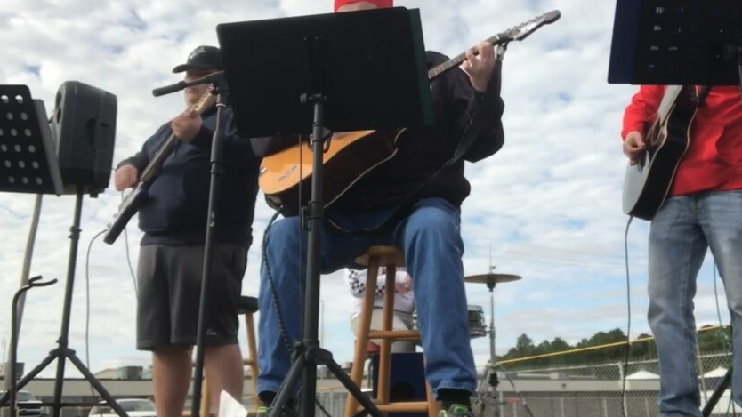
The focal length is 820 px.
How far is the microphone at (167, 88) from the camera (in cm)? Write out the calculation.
Edges: (152, 94), (185, 84)
Physical span across the view ≈ 13.0 cm
Apparent span = √((185 - 152)² + (94 - 84)²) = 34 px
Distance = focal length · physical span / apparent span = 820 · 13.0 / 34 = 313.5 cm
